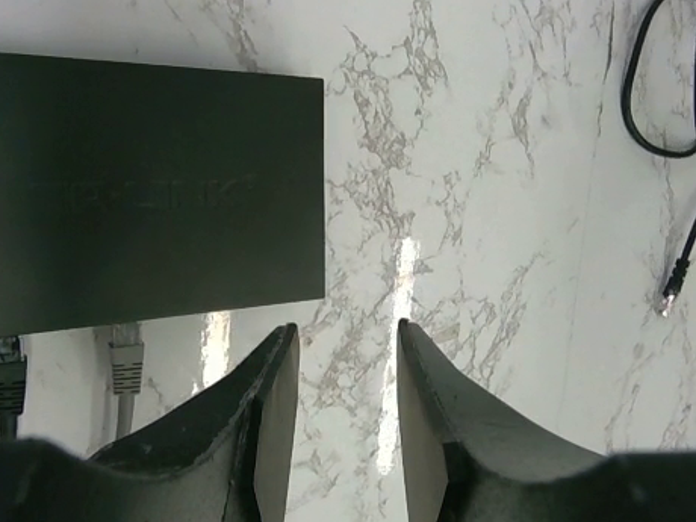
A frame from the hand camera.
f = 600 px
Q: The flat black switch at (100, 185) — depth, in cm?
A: It's about 22.0 cm away.
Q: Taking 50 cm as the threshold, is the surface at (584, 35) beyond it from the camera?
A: Nope.
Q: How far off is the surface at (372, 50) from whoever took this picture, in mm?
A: Close to 300 mm.
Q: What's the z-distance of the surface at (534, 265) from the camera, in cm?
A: It's about 37.9 cm away.
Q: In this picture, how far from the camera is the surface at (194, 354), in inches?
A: Maybe 10.8 in.
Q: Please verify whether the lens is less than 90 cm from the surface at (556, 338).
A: Yep.
